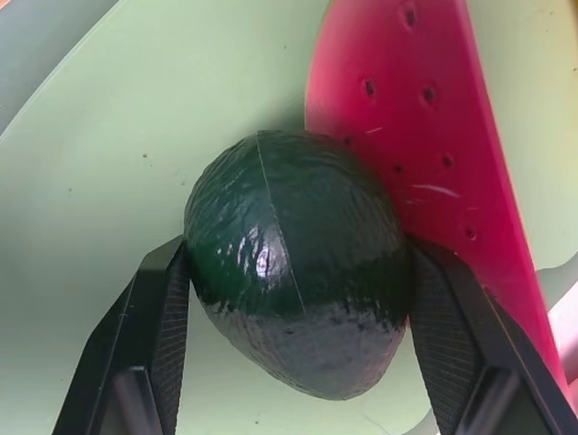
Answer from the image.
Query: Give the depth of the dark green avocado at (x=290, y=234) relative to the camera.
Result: ~3.9 in
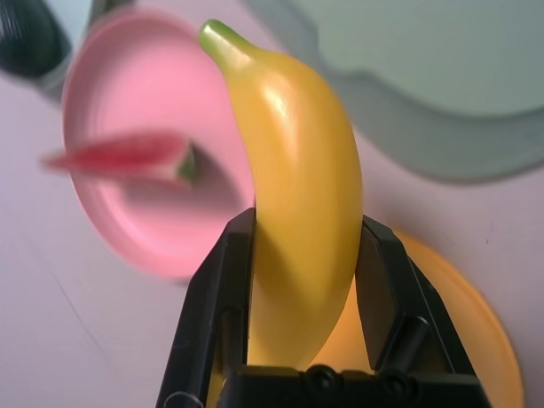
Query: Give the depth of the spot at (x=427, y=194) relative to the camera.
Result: ~7.2 in
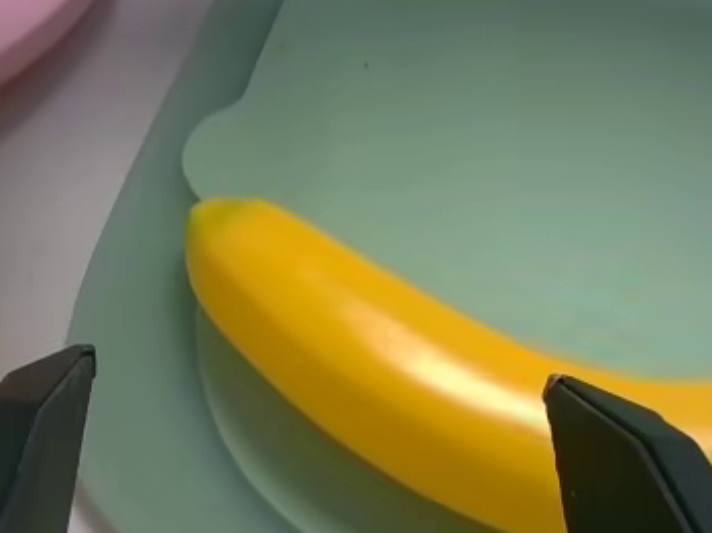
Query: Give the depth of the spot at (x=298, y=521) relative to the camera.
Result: ~6.5 in
